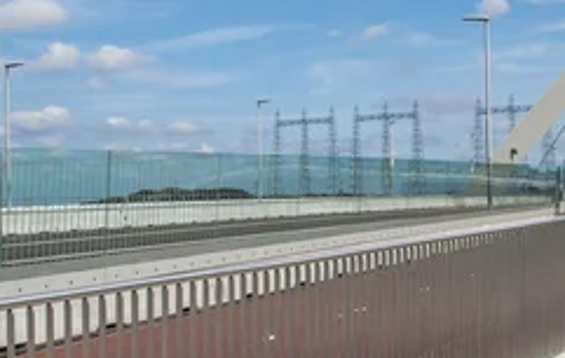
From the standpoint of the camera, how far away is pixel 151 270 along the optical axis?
1613cm

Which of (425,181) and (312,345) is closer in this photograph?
(312,345)

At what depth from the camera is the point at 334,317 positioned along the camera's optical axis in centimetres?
679

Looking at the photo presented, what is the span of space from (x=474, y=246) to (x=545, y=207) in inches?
1068

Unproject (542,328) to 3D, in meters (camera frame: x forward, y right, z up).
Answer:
(10.64, 2.49, -1.44)

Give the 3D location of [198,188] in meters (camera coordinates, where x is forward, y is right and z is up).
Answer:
(21.60, -1.63, -0.19)

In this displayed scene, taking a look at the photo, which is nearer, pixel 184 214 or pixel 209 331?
pixel 209 331

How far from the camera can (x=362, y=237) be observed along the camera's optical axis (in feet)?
72.6

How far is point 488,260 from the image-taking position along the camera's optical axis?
9.21 meters

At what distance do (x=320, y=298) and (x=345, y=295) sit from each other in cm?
32

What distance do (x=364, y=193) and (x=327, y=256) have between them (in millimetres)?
23106

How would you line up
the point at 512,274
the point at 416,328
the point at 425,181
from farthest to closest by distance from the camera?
the point at 425,181 → the point at 512,274 → the point at 416,328

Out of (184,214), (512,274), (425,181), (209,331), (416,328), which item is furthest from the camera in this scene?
(425,181)

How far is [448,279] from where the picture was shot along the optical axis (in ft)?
27.8

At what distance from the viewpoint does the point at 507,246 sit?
9668 mm

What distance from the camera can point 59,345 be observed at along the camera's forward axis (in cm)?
606

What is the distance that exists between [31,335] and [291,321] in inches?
90.9

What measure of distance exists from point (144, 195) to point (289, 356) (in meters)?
12.8

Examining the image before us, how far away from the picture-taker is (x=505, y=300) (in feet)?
31.4

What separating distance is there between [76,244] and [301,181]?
37.2 ft

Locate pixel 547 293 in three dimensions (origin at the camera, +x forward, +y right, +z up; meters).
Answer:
(10.86, 2.58, -1.12)

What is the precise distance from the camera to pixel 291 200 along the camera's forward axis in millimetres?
26824
